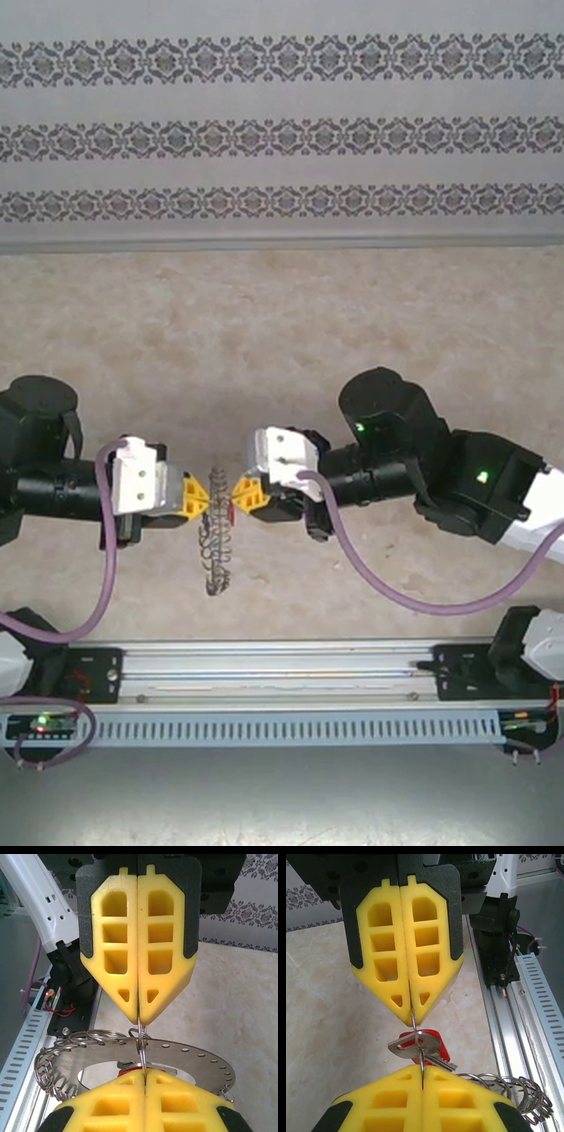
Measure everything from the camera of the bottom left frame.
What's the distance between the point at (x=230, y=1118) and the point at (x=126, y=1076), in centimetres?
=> 3.8
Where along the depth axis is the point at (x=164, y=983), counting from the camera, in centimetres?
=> 9.7
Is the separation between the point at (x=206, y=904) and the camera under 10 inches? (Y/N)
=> Y
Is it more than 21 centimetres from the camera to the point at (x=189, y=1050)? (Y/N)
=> N
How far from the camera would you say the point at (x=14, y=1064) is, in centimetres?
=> 37.8
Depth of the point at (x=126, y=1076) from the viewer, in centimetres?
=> 8.3
